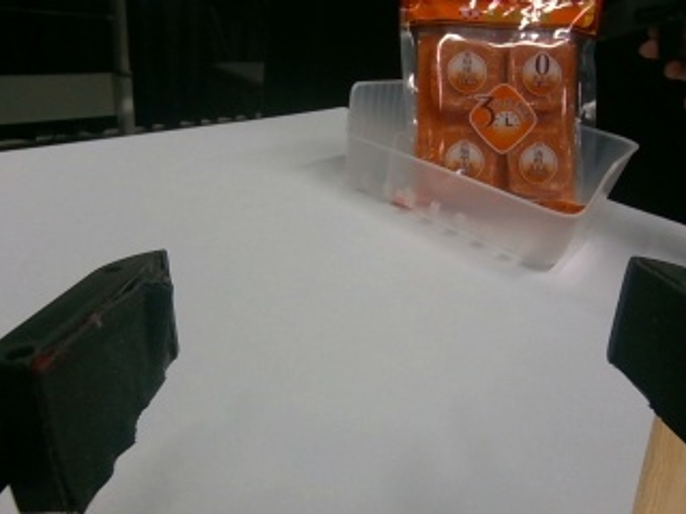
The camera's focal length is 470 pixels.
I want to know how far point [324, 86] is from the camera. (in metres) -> 1.493 meters
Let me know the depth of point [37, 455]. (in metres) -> 0.059 meters
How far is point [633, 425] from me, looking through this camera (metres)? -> 0.235 meters
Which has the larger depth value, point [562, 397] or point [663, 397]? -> Point [562, 397]
